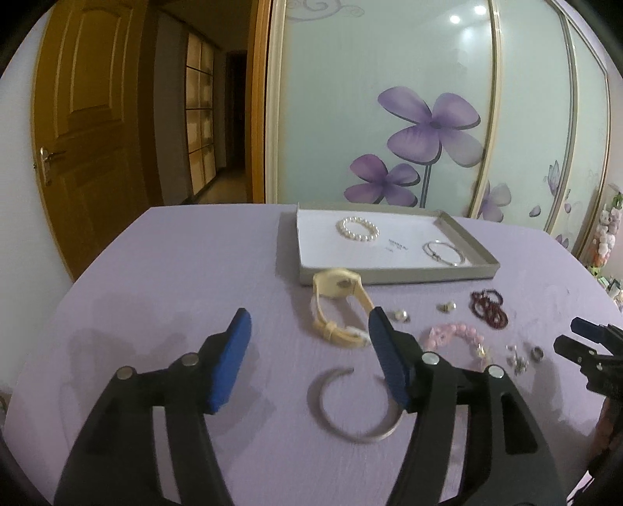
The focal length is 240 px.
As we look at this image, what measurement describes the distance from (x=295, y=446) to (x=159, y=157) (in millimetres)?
2117

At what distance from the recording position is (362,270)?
0.254 metres

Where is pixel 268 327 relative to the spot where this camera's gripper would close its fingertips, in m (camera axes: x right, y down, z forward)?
(-0.039, 0.034, 0.083)

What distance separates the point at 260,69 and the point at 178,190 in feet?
6.338

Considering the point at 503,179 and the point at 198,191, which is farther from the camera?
the point at 198,191

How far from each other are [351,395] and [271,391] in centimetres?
6.2

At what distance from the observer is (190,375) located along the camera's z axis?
64 millimetres

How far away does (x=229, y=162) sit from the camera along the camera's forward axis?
340.2 cm

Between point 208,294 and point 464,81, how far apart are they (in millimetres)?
984

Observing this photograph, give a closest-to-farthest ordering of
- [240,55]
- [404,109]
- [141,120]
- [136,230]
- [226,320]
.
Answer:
[226,320], [136,230], [404,109], [141,120], [240,55]

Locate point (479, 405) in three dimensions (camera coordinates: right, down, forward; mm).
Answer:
(56, 50, 52)

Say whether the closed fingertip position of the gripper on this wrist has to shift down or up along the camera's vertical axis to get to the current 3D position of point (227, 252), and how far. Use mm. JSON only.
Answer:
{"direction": "up", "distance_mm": 37}

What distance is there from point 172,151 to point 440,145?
2145mm

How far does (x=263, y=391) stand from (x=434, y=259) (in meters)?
0.292

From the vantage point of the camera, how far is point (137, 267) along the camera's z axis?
268mm

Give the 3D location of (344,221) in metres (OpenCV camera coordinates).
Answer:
(0.056, -0.055, 0.395)

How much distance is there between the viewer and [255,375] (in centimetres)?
17.0

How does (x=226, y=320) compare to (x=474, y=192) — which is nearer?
(x=226, y=320)

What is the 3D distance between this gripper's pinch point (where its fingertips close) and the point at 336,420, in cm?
8.8

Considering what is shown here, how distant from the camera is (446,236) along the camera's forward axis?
396 millimetres

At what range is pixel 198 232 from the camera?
35.6 cm

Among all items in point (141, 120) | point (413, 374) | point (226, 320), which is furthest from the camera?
point (141, 120)

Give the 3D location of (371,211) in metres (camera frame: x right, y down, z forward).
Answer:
(0.110, -0.077, 0.424)

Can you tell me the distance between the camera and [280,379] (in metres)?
0.170

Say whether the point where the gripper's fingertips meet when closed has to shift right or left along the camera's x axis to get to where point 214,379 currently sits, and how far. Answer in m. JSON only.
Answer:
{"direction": "left", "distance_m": 0.031}

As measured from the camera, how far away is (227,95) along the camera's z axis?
2.782 m

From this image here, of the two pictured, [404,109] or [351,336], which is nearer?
[351,336]
